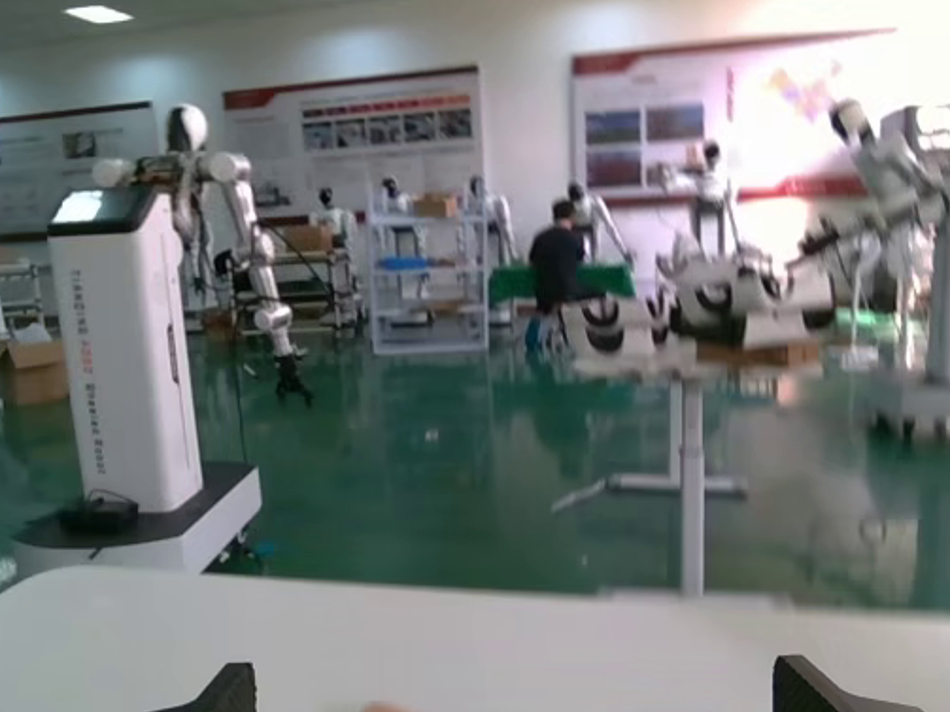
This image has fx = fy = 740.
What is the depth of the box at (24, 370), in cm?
496.2
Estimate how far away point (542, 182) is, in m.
6.61
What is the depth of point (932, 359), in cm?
310.6
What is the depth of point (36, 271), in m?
6.63
